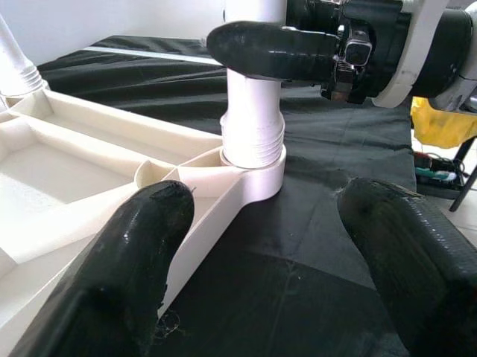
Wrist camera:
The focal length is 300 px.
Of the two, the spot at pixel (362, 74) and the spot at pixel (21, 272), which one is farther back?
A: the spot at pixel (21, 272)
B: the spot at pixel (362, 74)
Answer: A: the spot at pixel (21, 272)
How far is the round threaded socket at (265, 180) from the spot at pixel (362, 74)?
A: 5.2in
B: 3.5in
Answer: A: 5.2in
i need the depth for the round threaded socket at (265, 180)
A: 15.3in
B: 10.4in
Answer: B: 10.4in
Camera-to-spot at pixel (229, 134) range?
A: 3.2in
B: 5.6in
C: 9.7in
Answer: C: 9.7in
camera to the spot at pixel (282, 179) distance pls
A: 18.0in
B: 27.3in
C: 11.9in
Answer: C: 11.9in
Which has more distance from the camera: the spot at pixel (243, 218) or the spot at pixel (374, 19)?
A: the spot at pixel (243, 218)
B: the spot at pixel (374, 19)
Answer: A: the spot at pixel (243, 218)
